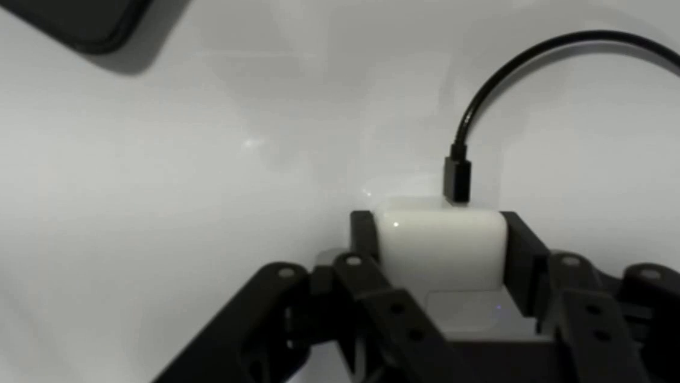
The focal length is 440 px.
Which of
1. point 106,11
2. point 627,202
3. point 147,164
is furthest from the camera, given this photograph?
point 627,202

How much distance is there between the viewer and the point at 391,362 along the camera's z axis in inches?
3.28

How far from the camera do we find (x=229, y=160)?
0.536ft

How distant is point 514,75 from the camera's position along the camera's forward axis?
0.568 feet

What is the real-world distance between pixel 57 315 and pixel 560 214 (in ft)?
0.665

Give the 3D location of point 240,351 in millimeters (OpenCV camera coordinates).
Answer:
(-20, 32, 90)

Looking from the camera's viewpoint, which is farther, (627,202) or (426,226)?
(627,202)

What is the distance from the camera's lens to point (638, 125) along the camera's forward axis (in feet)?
0.607

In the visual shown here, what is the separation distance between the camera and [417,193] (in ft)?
0.579

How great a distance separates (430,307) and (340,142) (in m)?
0.068

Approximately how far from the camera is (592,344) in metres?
0.084

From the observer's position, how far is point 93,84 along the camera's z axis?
152 millimetres

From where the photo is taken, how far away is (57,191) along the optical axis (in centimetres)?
15.7

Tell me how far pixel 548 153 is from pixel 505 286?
0.062 m

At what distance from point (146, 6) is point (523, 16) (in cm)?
13.6

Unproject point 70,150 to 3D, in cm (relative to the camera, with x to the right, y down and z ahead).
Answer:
(-9.2, -1.4, 15.5)

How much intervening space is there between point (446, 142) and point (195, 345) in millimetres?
120

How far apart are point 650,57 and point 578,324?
5.76 inches

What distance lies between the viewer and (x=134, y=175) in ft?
0.525

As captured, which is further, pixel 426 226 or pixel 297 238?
pixel 297 238

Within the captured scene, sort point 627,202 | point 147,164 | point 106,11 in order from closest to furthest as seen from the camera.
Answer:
point 106,11, point 147,164, point 627,202

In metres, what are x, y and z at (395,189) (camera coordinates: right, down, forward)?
(0.022, -0.001, 0.175)
